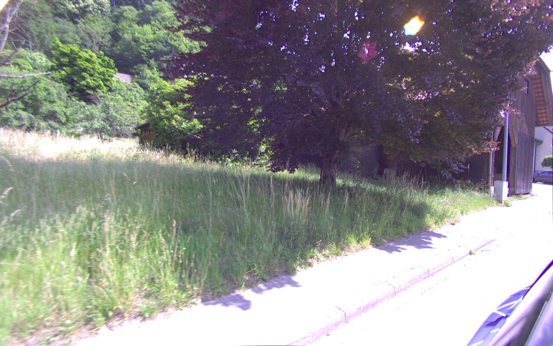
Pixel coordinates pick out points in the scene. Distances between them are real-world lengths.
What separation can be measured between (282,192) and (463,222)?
547cm

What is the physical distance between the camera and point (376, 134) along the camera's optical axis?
935cm

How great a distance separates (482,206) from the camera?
421 inches

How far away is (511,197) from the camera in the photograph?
14395mm

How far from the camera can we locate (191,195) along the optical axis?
594 centimetres

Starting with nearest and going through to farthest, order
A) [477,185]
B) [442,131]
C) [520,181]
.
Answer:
1. [442,131]
2. [477,185]
3. [520,181]

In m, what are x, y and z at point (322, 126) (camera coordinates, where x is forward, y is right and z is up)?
(7.26, 1.25, 1.06)

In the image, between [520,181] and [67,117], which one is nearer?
[520,181]

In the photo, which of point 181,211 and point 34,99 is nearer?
point 181,211

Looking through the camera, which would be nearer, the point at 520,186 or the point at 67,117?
the point at 520,186

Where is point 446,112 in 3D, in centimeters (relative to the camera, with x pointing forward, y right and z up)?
(713, 433, 137)

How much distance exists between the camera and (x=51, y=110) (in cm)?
2591

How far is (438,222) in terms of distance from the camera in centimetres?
714

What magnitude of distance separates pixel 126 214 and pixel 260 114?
9.16 ft

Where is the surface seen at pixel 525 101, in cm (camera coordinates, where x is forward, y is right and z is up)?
(1617, 1427, 368)

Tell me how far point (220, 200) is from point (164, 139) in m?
11.6

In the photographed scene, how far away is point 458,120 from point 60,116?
3072cm

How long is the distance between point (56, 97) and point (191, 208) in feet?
102

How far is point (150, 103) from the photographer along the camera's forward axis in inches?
643

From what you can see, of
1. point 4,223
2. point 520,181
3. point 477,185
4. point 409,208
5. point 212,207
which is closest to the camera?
point 4,223

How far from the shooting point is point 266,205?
567 centimetres

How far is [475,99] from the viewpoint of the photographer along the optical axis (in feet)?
22.1

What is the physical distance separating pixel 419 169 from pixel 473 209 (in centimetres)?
608
